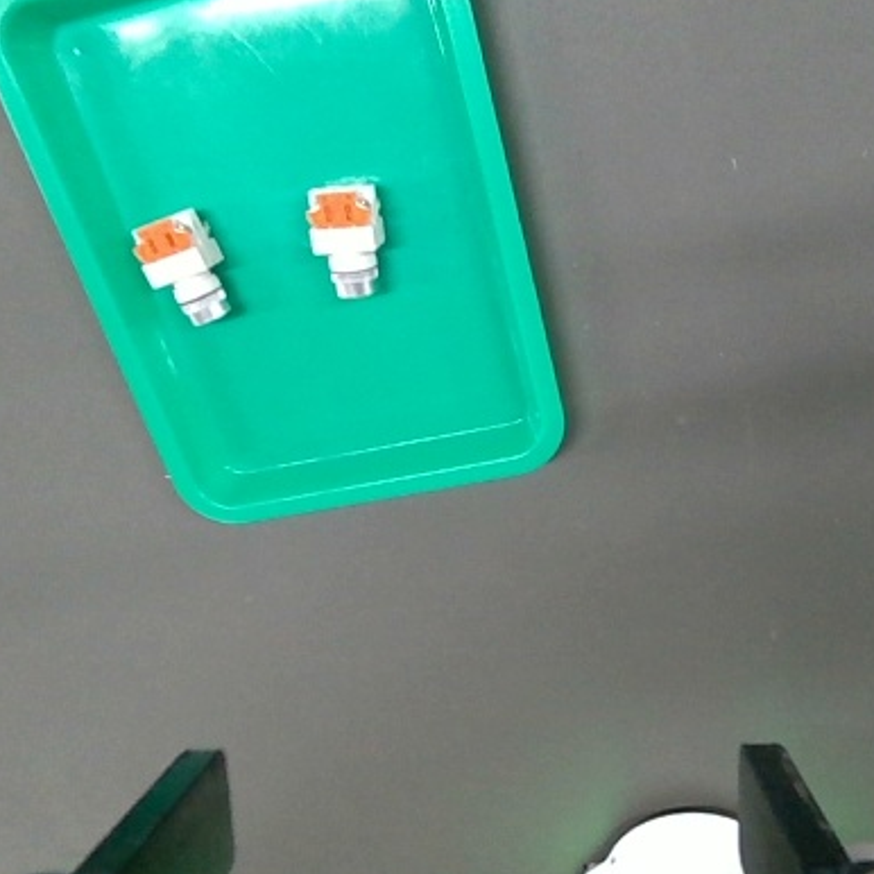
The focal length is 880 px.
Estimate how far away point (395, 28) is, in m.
0.472
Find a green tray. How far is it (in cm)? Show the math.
Position in the image: (333, 397)
Edge pixels: (76, 263), (508, 163)
Size in pixels = √((508 − 76)² + (263 − 163)²) = 443 px
Actual size ≈ 26.0 cm
Depth = focal length × actual size / size in pixels = 880 × 26.0 / 443 = 51.6 cm
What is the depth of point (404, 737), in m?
0.701
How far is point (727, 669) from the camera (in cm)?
65.5
